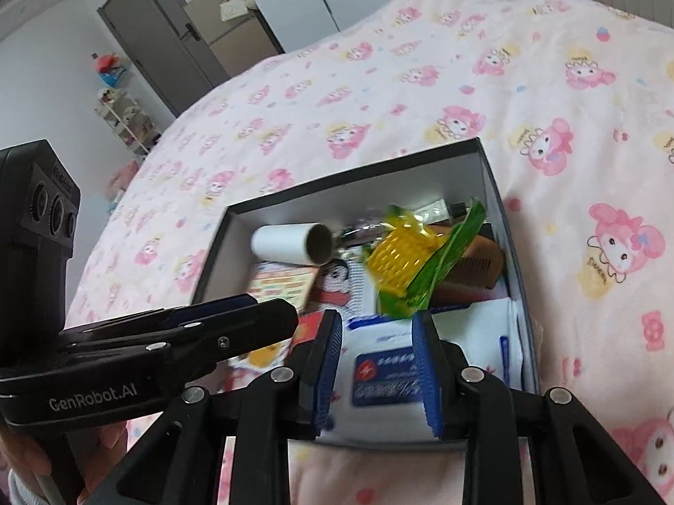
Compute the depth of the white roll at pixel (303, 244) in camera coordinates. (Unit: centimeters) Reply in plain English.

In camera coordinates, the white roll at pixel (303, 244) has a depth of 27.6 cm.

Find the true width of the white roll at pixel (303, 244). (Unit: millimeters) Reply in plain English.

For the white roll at pixel (303, 244), the width is 41 mm.

